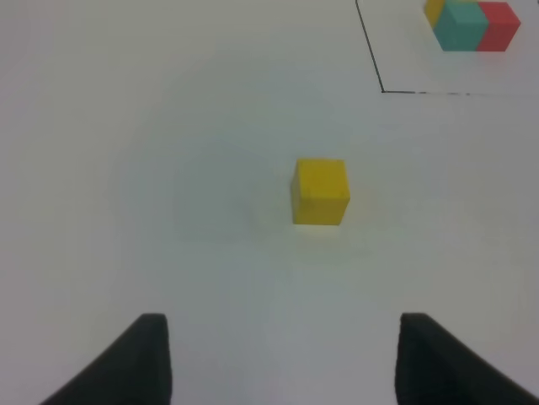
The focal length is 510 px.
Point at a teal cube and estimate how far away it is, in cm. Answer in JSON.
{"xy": [461, 27], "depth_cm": 55.7}
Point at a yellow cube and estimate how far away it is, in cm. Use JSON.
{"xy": [321, 193], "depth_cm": 39.0}
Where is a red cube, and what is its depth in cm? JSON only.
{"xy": [504, 23], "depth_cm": 55.5}
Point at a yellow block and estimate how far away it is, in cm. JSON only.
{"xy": [431, 14], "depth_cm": 60.4}
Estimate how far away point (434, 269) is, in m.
0.406
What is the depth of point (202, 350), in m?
0.346
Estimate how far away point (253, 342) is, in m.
0.353
